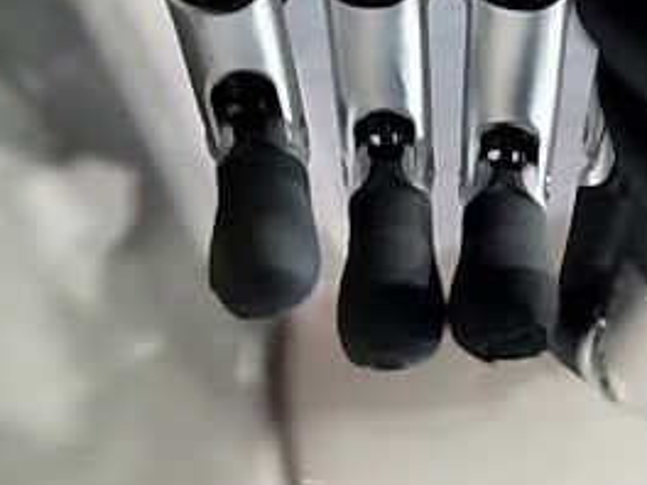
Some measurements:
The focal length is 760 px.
Question: Along the viewing direction, how far away is point column 3, row 349?
A: 22.8cm
B: 11.3cm
C: 16.0cm
D: 7.9cm
Answer: B: 11.3cm

Question: Along the viewing direction, how far away is point column 3, row 74?
A: 22.7cm
B: 8.0cm
C: 13.4cm
Answer: C: 13.4cm

Question: Along the viewing direction, how far away is point column 77, row 23?
A: 16.4cm
B: 8.5cm
Answer: A: 16.4cm

Question: Along the viewing direction, how far away is point column 557, row 344?
A: 12.3cm
B: 4.6cm
C: 7.5cm
D: 2.8cm
Answer: A: 12.3cm

Question: Along the viewing direction, how far away is point column 643, row 349?
A: 9.5cm
B: 4.8cm
C: 1.2cm
D: 2.4cm
Answer: A: 9.5cm

Question: Along the viewing direction, how far away is point column 72, row 307?
A: 7.0cm
B: 13.0cm
Answer: B: 13.0cm

Question: Where along the depth axis is point column 542, row 417, counting from the camera?
A: 33.0cm
B: 16.6cm
C: 65.6cm
Answer: B: 16.6cm

